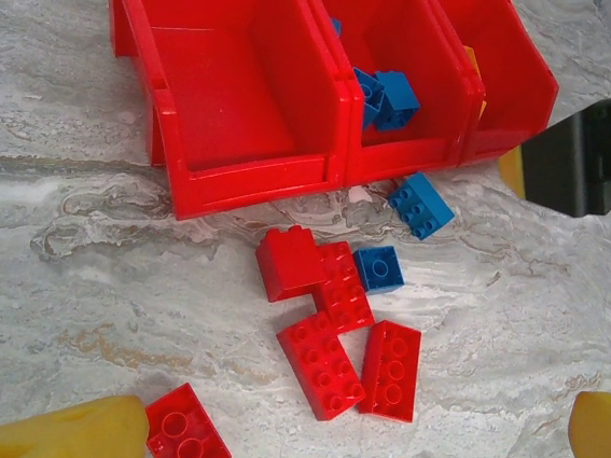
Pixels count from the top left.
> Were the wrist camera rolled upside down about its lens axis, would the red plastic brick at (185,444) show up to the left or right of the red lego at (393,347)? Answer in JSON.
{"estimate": "right"}
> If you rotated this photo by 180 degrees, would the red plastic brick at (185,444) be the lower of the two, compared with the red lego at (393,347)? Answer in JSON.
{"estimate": "no"}
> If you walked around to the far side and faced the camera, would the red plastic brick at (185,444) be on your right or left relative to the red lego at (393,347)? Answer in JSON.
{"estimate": "right"}
